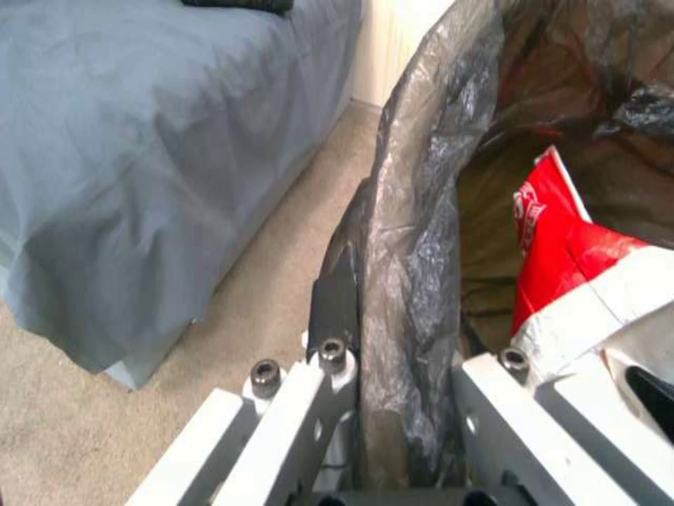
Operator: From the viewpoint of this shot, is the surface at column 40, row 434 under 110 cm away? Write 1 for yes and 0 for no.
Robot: 1
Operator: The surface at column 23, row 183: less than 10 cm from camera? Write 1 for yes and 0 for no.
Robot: 0
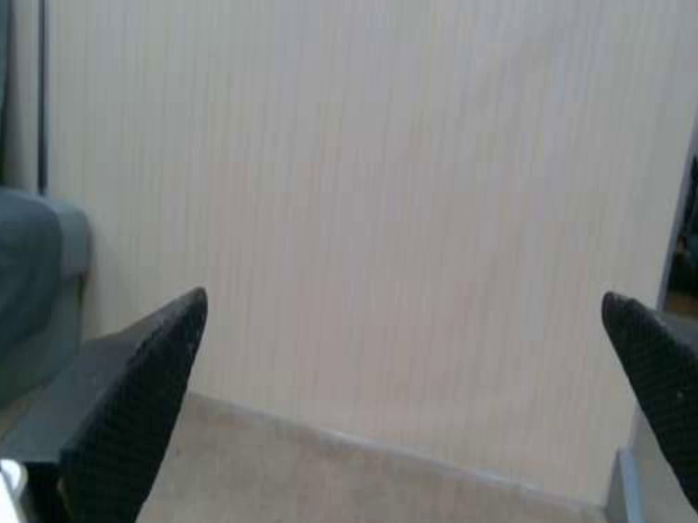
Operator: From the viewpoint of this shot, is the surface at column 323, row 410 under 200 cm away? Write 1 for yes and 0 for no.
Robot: 1
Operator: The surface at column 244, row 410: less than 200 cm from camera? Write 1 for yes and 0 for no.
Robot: 1
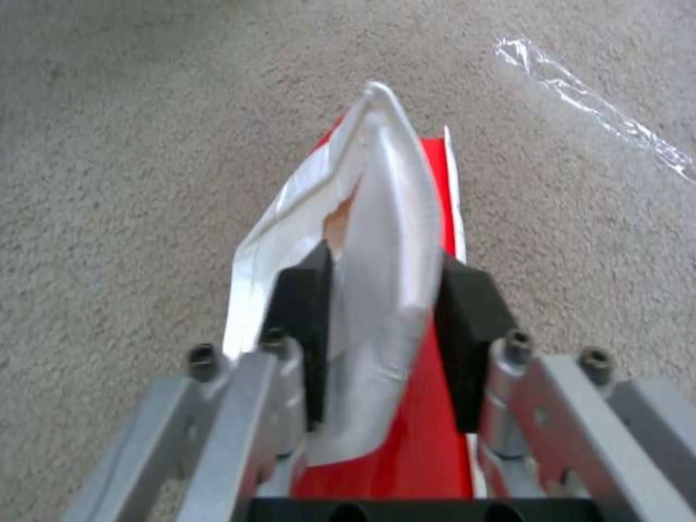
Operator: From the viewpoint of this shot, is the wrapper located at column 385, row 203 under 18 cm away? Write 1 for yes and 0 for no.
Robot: 1
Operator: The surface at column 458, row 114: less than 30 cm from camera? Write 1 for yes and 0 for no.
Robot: 1
